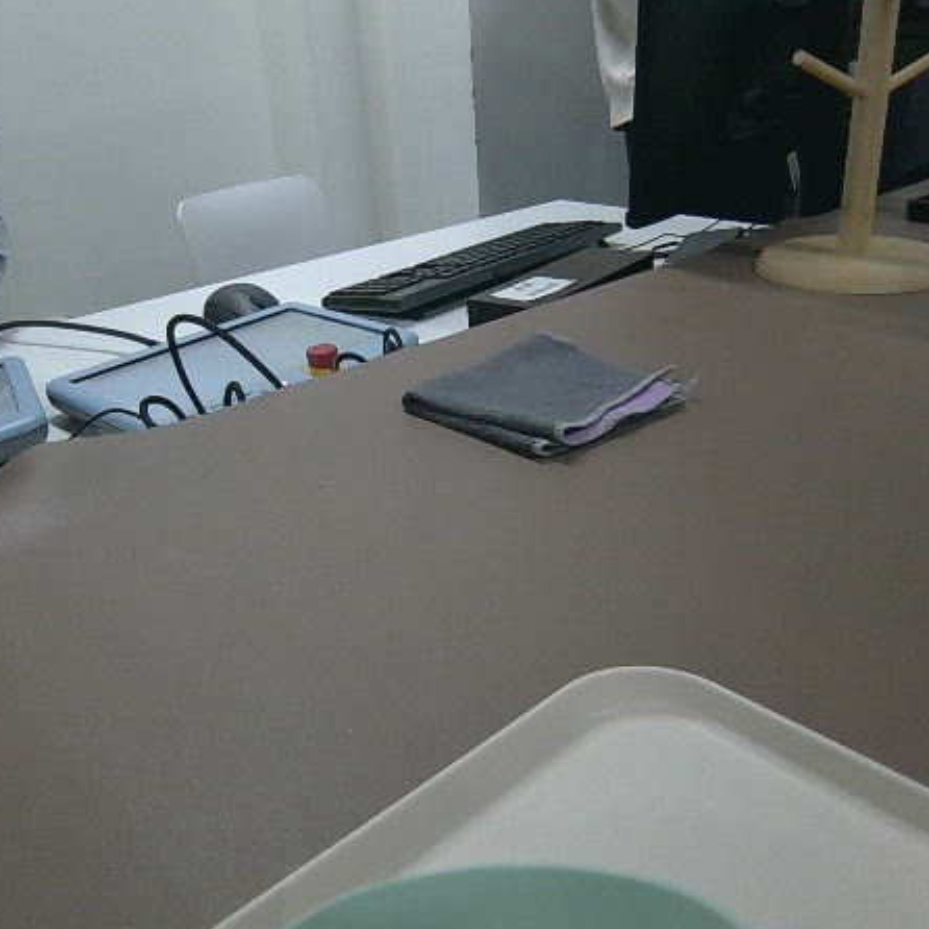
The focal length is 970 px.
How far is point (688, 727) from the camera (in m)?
0.309
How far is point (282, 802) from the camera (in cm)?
29.2
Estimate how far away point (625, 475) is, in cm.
47.6
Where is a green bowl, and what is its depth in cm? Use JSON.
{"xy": [473, 915], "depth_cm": 22.5}
